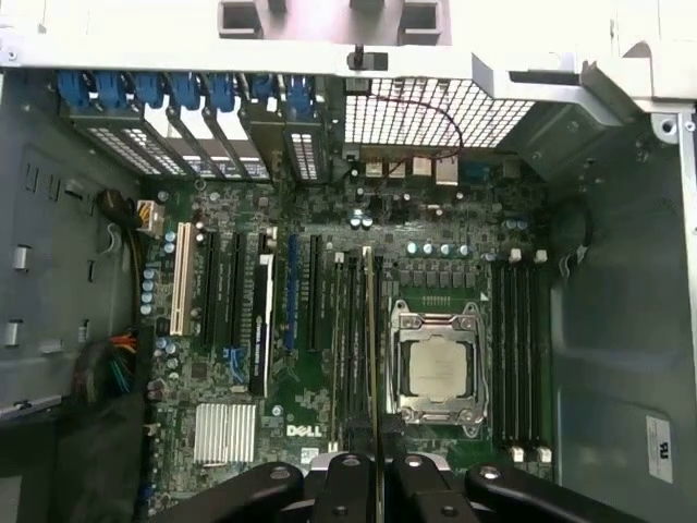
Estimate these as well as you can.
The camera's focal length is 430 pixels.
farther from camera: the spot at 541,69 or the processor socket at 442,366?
The processor socket at 442,366
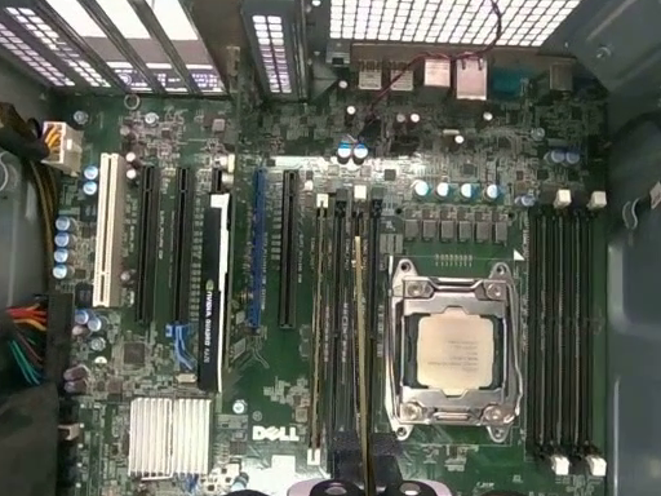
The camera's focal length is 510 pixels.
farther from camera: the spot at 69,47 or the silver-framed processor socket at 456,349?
The silver-framed processor socket at 456,349
